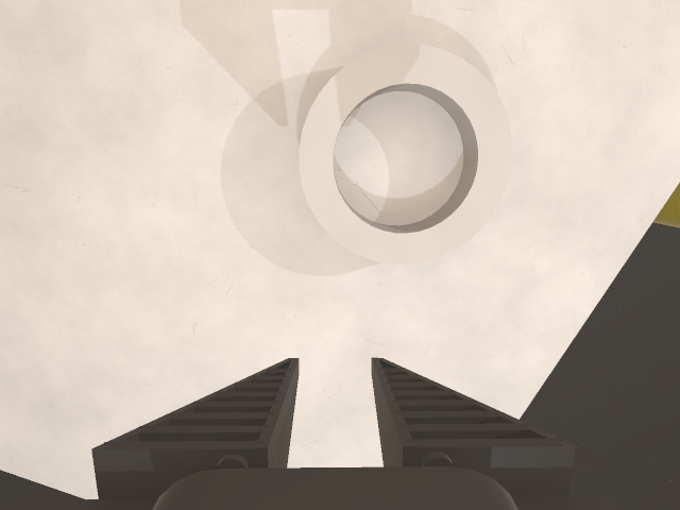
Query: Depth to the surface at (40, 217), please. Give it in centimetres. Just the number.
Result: 23.2
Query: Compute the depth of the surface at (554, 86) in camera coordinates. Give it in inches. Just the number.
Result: 8.6
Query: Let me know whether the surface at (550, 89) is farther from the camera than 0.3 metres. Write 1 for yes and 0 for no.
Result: 0
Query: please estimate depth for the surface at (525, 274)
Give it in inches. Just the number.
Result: 9.7
